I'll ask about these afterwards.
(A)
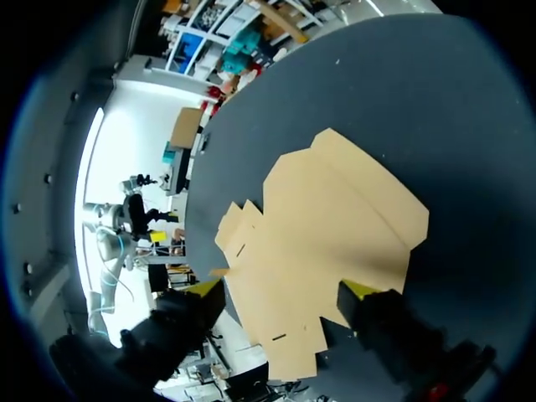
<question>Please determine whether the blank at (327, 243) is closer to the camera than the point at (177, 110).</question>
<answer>yes</answer>
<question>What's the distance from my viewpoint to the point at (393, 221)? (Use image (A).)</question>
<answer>0.5 ft</answer>
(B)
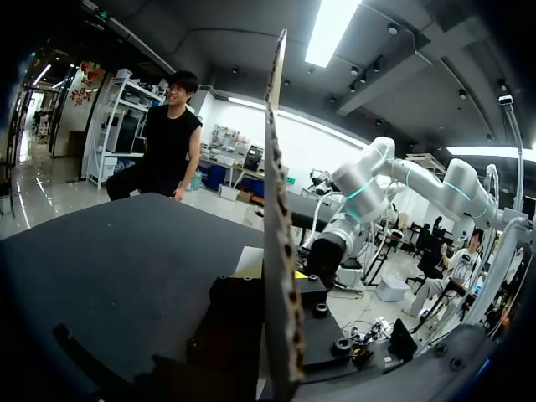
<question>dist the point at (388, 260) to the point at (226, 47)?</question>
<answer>19.9 ft</answer>
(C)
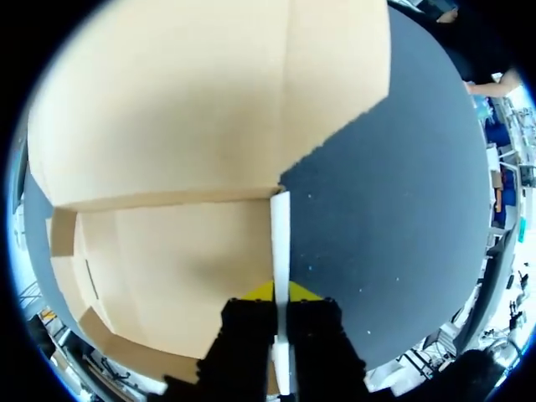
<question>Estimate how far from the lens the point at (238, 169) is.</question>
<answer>0.3 ft</answer>
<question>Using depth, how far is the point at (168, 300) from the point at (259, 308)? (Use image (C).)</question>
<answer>0.3 ft</answer>
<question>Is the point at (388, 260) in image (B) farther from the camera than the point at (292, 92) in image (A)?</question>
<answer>yes</answer>
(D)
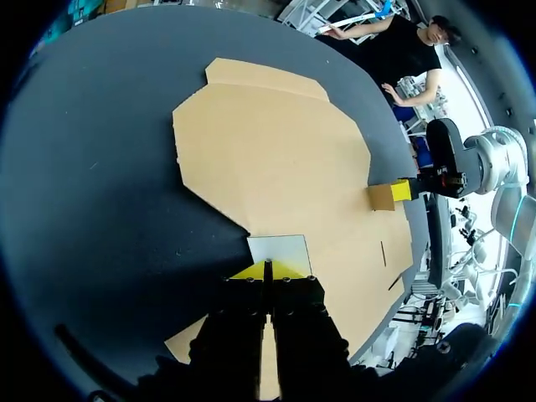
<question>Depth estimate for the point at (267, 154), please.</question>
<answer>0.5 ft</answer>
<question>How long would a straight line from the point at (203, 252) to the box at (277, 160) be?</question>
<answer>0.3 ft</answer>
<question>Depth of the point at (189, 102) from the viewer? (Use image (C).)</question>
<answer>0.3 ft</answer>
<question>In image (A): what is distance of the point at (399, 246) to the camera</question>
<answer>0.5 ft</answer>
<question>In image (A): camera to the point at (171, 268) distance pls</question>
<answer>7.1 ft</answer>
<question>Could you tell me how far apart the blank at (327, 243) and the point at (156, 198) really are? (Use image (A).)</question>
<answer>10.8 ft</answer>
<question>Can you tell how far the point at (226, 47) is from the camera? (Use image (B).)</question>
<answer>9.3 ft</answer>
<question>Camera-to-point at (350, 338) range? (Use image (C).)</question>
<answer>0.4 ft</answer>
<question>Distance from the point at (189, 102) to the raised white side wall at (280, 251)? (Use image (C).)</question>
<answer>0.3 ft</answer>
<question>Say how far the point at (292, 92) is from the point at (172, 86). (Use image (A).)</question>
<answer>11.5 ft</answer>
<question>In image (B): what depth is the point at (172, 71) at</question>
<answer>9.8 ft</answer>
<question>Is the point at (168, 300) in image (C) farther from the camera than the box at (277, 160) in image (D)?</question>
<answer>no</answer>
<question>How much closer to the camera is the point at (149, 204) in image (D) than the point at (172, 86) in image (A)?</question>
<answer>6.7 ft</answer>
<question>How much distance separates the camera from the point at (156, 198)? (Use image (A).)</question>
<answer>8.4 ft</answer>
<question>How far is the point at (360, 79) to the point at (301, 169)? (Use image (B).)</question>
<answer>9.6 ft</answer>
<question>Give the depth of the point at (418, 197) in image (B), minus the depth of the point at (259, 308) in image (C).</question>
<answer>14.8 ft</answer>
